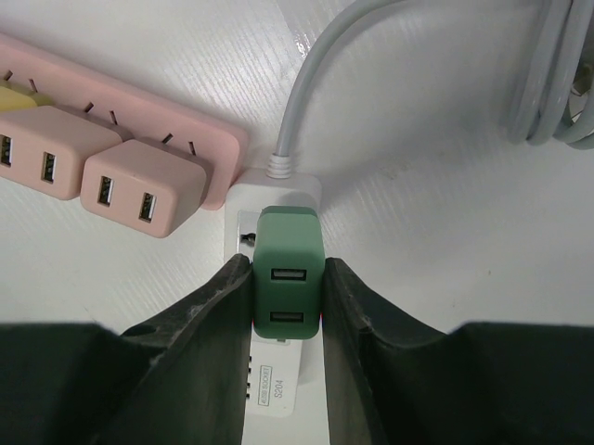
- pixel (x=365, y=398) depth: 7 cm.
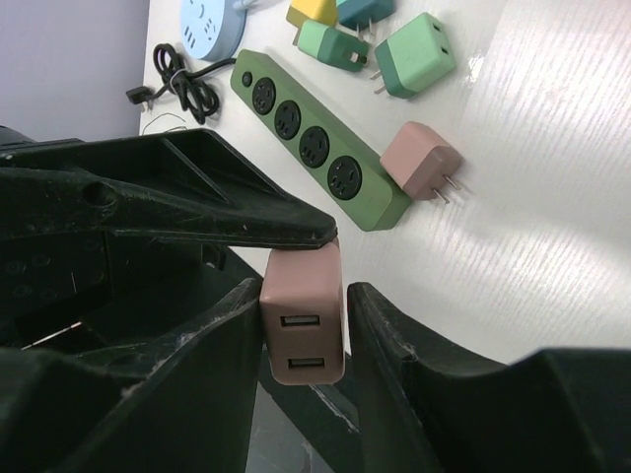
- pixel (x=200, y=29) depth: 46 cm.
